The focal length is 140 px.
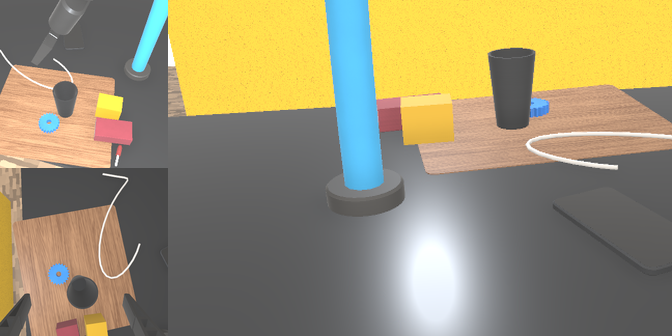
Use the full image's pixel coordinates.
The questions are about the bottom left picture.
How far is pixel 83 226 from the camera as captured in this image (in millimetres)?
410

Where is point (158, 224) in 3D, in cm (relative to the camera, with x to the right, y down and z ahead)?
(22.8, -8.5, 43.9)

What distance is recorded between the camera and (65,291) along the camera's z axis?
15.64 inches

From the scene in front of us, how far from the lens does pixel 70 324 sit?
0.366m

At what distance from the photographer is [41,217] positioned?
0.397 meters

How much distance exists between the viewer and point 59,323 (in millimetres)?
387

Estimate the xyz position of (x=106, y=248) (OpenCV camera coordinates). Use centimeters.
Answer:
(6.5, -1.1, 41.6)

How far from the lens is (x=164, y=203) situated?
444 millimetres

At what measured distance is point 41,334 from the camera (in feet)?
1.265

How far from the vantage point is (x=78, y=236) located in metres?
0.408

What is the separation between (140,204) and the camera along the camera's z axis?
43.5cm

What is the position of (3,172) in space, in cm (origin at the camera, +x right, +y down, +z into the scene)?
(-72.8, -72.0, 117.0)
